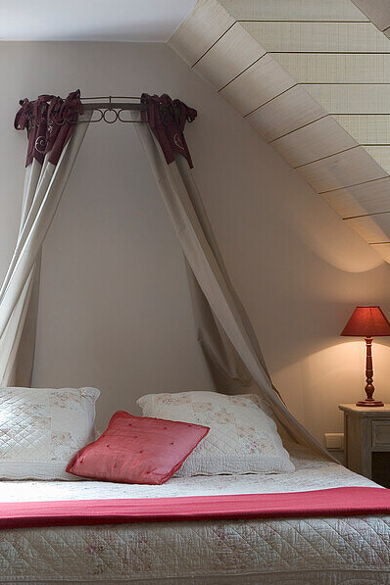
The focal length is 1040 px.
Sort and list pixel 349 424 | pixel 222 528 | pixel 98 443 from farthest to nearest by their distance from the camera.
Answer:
pixel 349 424
pixel 98 443
pixel 222 528

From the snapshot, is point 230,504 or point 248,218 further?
point 248,218

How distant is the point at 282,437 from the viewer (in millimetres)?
4735

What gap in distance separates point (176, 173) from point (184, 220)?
8.9 inches

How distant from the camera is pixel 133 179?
4991mm

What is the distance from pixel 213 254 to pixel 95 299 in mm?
667

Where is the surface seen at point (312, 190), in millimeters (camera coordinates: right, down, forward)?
(575, -502, 5112)

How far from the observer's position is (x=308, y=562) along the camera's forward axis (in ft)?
11.1

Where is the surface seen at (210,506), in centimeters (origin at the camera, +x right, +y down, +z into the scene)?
(5, 71, 349)

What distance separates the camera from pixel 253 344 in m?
4.68

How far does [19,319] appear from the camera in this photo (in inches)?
180

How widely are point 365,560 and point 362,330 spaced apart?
1.64 m

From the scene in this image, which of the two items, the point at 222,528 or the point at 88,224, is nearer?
the point at 222,528

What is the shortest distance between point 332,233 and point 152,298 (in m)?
0.94

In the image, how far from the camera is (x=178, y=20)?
4525 mm

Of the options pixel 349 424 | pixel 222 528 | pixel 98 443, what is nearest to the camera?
pixel 222 528

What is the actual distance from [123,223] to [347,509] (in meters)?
2.02

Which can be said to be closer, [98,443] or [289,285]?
[98,443]

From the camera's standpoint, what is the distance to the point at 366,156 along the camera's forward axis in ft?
13.4

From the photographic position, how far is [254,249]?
16.6 ft

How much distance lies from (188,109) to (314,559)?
7.42ft

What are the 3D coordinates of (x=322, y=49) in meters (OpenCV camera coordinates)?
(0.50, -0.95, 4.03)

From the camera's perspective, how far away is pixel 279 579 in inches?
133
